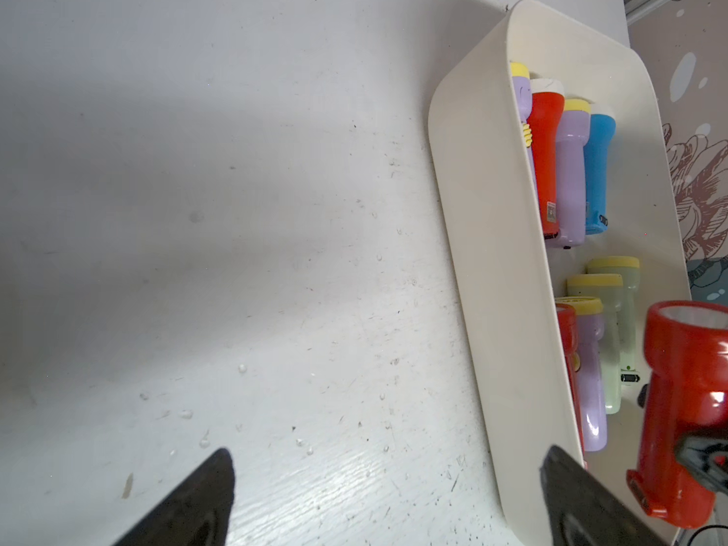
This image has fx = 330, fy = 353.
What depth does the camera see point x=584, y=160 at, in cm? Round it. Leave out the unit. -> 30
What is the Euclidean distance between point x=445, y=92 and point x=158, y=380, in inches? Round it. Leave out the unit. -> 9
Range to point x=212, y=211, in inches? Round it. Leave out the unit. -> 6
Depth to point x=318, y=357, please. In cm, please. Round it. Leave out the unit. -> 18
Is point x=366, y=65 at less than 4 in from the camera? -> No.
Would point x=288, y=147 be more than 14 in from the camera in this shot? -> No.
